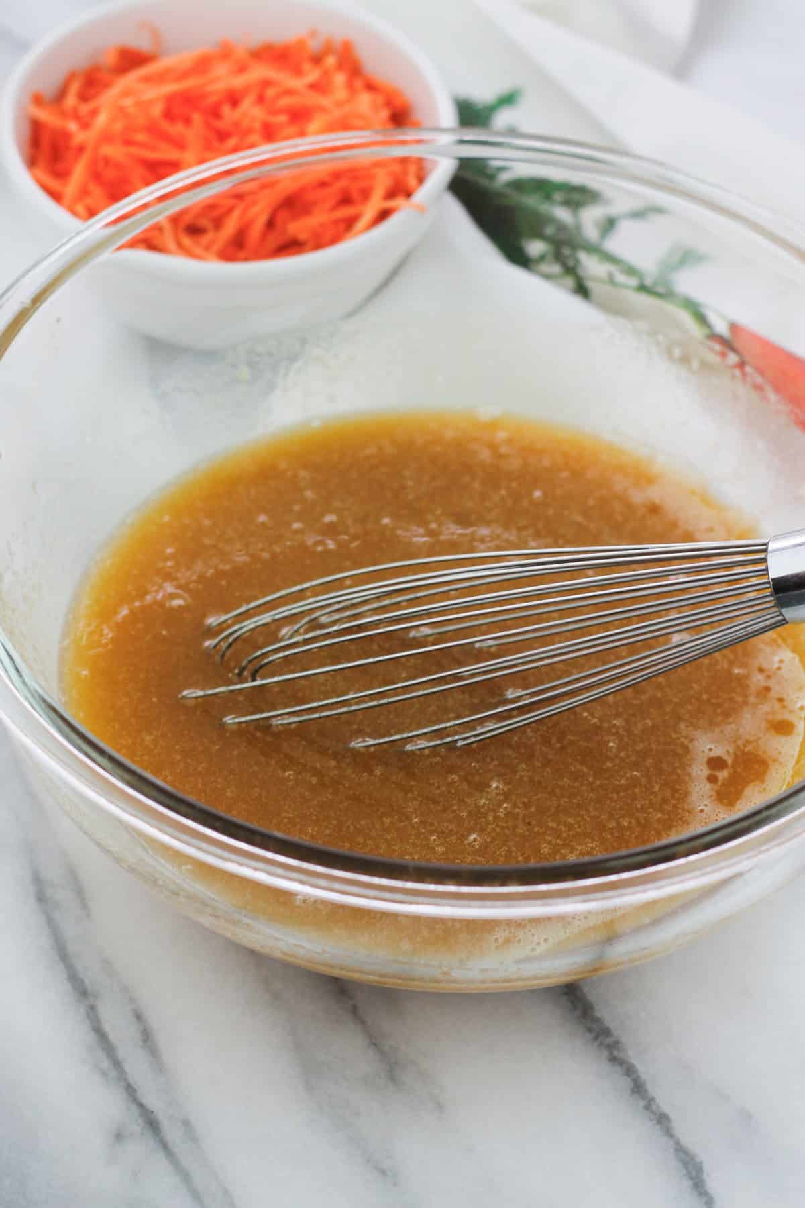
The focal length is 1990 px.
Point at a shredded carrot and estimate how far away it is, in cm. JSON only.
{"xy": [216, 121], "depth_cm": 59.6}
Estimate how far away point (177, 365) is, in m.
0.544
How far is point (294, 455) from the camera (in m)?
0.534
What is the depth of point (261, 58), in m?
0.625
